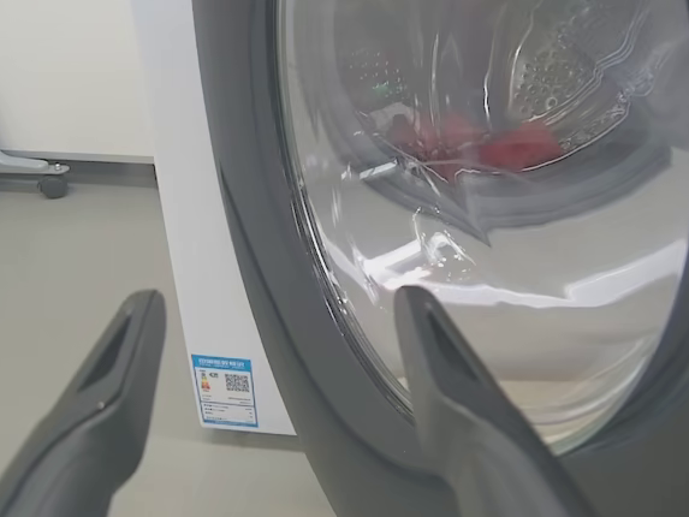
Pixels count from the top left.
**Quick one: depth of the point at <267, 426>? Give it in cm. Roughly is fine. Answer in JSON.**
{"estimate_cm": 63}

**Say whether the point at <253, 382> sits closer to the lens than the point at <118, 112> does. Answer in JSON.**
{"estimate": true}

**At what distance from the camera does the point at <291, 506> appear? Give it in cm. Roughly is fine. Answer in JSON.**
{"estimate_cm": 60}

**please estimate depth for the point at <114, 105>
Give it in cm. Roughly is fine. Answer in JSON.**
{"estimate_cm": 102}

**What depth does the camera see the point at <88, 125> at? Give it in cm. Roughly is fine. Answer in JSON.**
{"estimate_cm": 105}

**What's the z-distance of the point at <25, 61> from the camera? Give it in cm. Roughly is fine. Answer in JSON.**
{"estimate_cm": 98}

